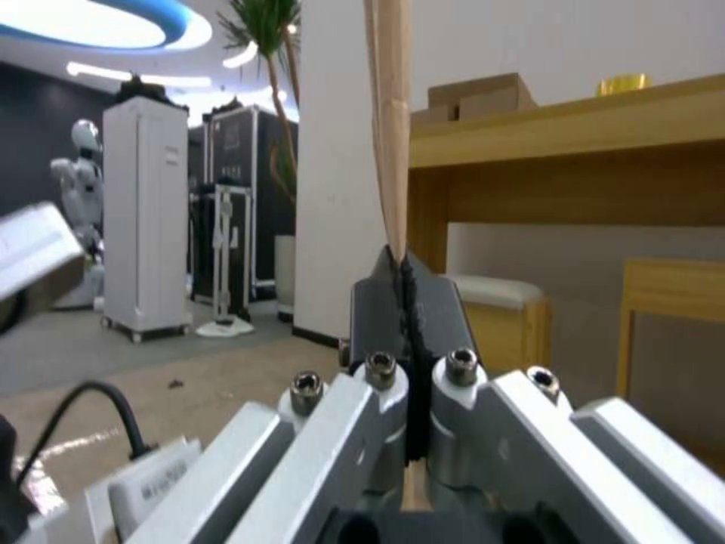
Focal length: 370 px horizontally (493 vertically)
Estimate how far from the lens the point at (68, 310) is. Answer: 100.2 inches
Estimate how far from the lens the point at (705, 330) is. Answer: 41.2 inches
Estimate how far from the lens the point at (680, 374) is. Answer: 42.6 inches
Estimate how far from the lens the point at (686, 145) is. Answer: 34.2 inches
Estimate how far from the lens the point at (688, 26) is. Answer: 44.6 inches
